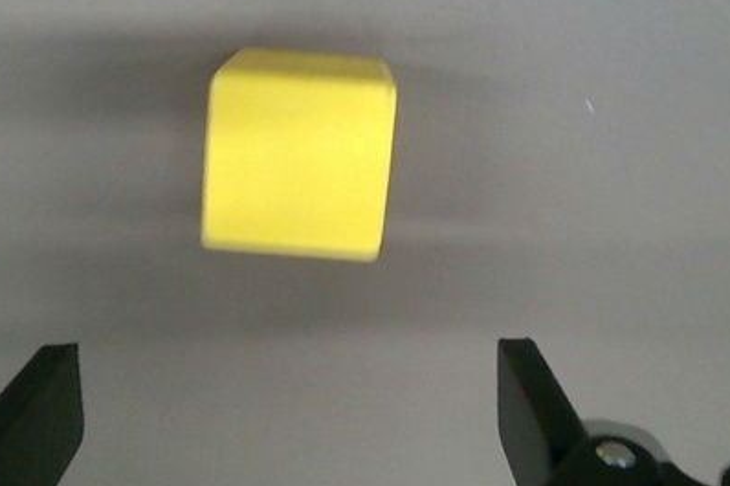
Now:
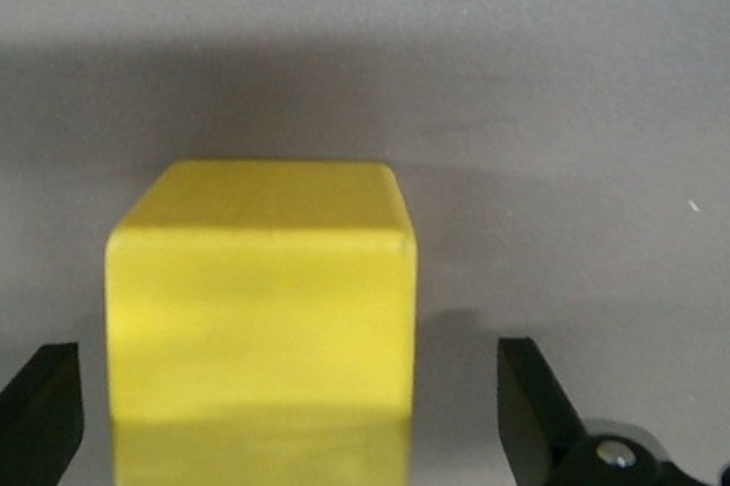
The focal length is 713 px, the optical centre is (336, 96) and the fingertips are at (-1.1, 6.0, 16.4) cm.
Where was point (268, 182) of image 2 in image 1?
[307, 59]
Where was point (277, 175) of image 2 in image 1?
[313, 57]
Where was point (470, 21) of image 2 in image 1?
out of view
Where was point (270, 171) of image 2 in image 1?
[306, 59]
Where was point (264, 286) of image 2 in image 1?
[304, 116]
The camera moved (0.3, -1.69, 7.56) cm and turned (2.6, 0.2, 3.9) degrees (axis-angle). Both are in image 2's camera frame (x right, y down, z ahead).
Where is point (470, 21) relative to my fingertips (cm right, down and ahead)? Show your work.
In image 1: out of view, so can't triangulate
Depth by eye: about 15.5 cm
Right of the camera = (x - centre x) * depth / focal length = (470 - 336) * 15.5 / 713 = 2.9 cm
Down from the camera = (y - centre y) * depth / focal length = (21 - 96) * 15.5 / 713 = -1.6 cm
Offset = (right, down, depth) - fingertips = (2.9, -1.6, 15.5) - (-1.1, 6.0, 16.4) = (4.0, -7.6, -0.9) cm
Between the fingers? no
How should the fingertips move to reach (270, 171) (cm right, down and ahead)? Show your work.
In image 1: (306, 59)
Lens distortion: small
With the camera's turn undone = (306, 59) rotated by (-2.6, -0.2, -3.9) degrees = (302, 94)
Disparity in y = 94 - 171 = -77 px
Pixels from centre = 94 - 96 = -2 px
Depth = (focal length * move down - pixels from centre * move ahead) / disparity = (713 * (-1.69) - (-2) * 7.56) / (-77) = (-1204.97 - (-15.12)) / (-77) = -1189.85 / (-77) = 15.5 cm
Right of the camera = (x - centre x) * depth / focal length = (270 - 336) * 15.5 / 713 = -1.4 cm
Down from the camera = (y - centre y) * depth / focal length = (171 - 96) * 15.5 / 713 = 1.6 cm
Offset = (right, down, depth) - fingertips = (-1.4, 1.6, 15.5) - (-1.1, 6.0, 16.4) = (-0.3, -4.4, -0.9) cm
Between the fingers? no
